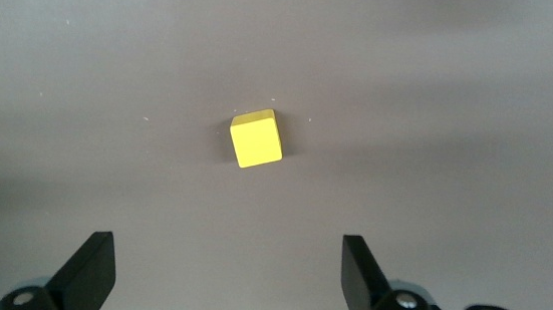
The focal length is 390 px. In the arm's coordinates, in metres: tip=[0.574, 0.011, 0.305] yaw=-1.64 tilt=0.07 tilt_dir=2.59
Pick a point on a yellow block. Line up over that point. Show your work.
Yellow block: pixel (253, 130)
Spot straight below the gripper: (254, 107)
Error right in the image ~ 0.001 m
Error up in the image ~ -0.016 m
Image right, in the arm's axes = (cos(yaw), sin(yaw)) = (cos(-1.64), sin(-1.64)) = (-0.069, -0.998)
Image up, in the arm's axes = (-sin(yaw), cos(yaw)) = (0.998, -0.069)
Move = error right * image right + error up * image up = 0.001 * (-0.069, -0.998) + (-0.016) * (0.998, -0.069) = (-0.016, 0.000) m
New position = tip + move = (0.574, 0.011) + (-0.016, 0.000) = (0.558, 0.011) m
Distance to move = sqrt((-0.016)**2 + 0.000**2) = 0.016 m
Lined up before the move (within 0.02 m)? 0.016 < 0.02, so yes
